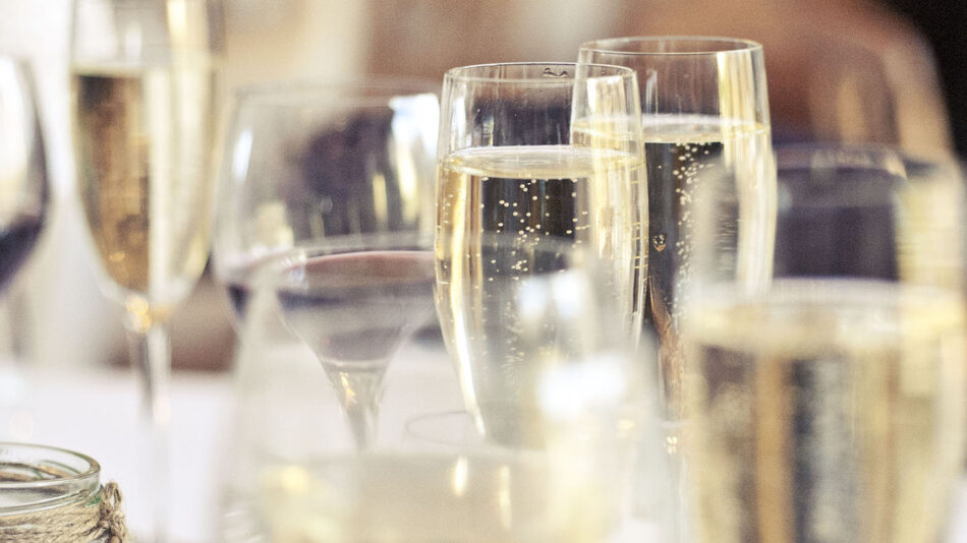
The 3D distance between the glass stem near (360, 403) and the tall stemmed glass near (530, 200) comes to 88 mm.
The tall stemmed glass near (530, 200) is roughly 60 mm across.
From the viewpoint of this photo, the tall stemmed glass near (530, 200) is 538 mm away.
